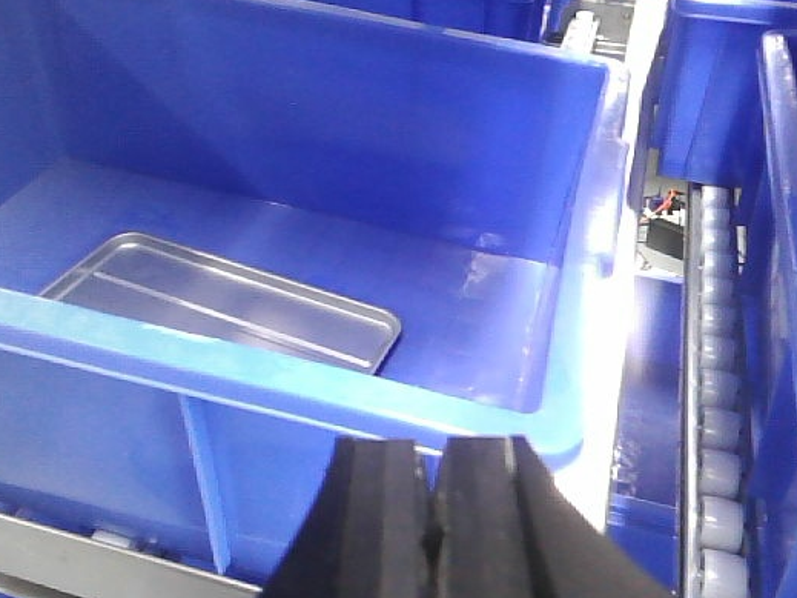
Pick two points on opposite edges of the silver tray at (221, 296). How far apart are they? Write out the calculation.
Actual size ≈ 24.2 cm
Opposite edges: (79, 262), (394, 339)
Size in pixels = sqrt((394 - 79)^2 + (339 - 262)^2) = 324 px
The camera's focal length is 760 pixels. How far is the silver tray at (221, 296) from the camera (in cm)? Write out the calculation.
Depth = focal length * actual size / size in pixels = 760 * 24.2 / 324 = 56.8 cm
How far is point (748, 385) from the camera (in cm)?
51.8
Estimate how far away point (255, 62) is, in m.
0.567
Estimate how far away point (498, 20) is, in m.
0.618
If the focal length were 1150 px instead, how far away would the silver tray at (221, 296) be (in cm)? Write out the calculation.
Depth = focal length * actual size / size in pixels = 1150 * 24.2 / 324 = 85.9 cm
